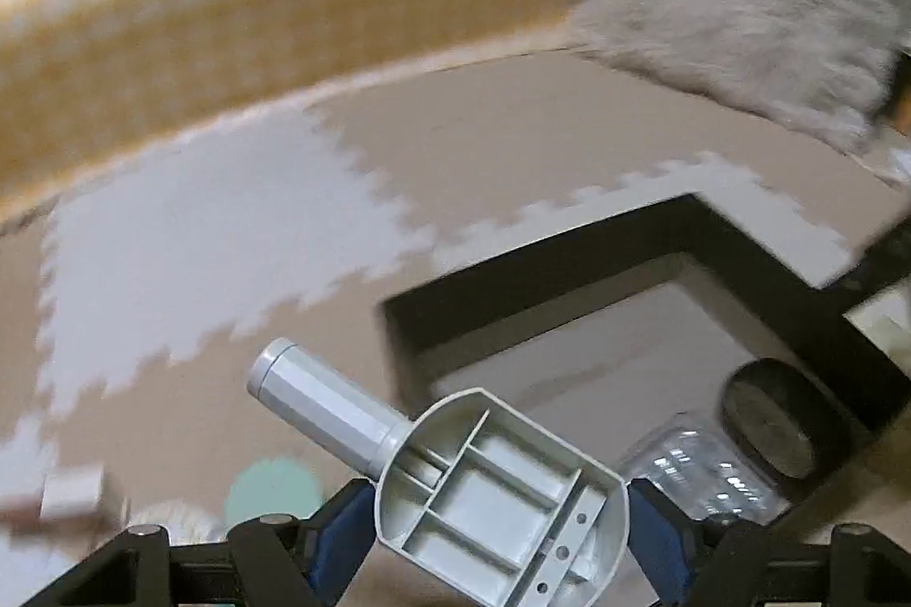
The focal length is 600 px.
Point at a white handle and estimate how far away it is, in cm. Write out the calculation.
Position in the image: (298, 387)
Opposite edges: (307, 435), (345, 378)
Size in the image = √((345 − 307)² + (435 − 378)²) = 69 px
True size ≈ 1.7 cm
Distance from the camera = focal length × true size ÷ size in the image = 600 × 1.7 ÷ 69 = 14.8 cm
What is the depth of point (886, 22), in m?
0.46
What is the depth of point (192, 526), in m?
0.24
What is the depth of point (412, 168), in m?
0.47
